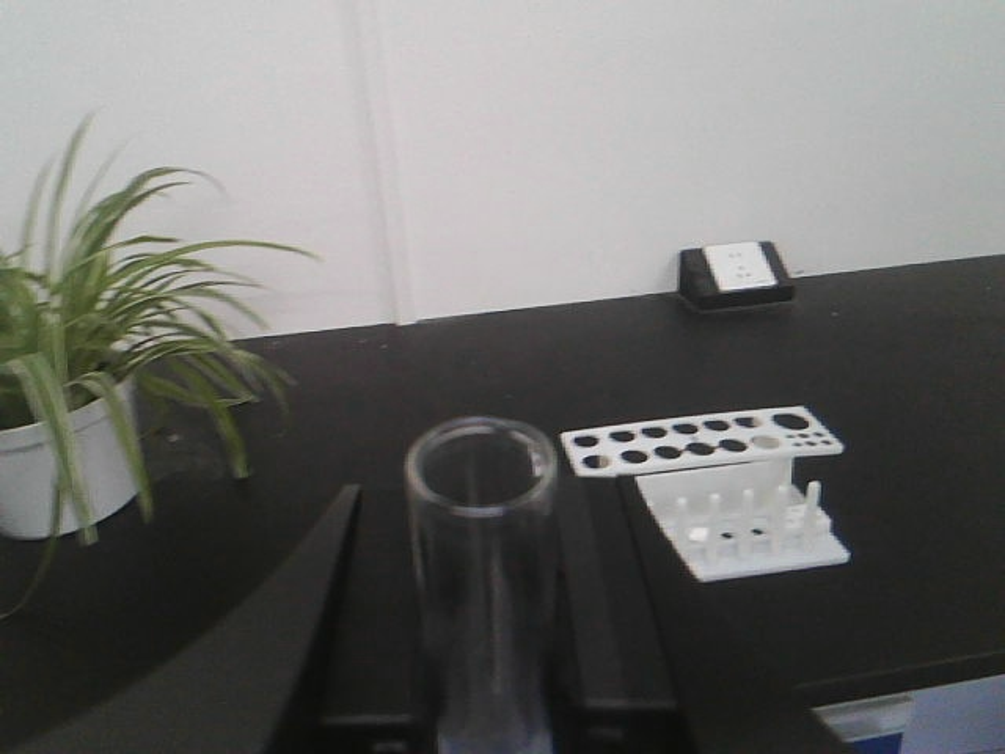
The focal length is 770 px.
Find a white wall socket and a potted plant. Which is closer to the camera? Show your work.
White wall socket: pixel (738, 266), depth ~ 116.0 cm
Potted plant: pixel (105, 313), depth ~ 70.4 cm
Comparison: 70.4 < 116.0
Closer to the camera: potted plant
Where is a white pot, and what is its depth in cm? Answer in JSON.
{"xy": [25, 456], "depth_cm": 68.1}
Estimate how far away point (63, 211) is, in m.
1.02
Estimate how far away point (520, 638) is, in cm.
9.4
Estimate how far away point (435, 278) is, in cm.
114.8
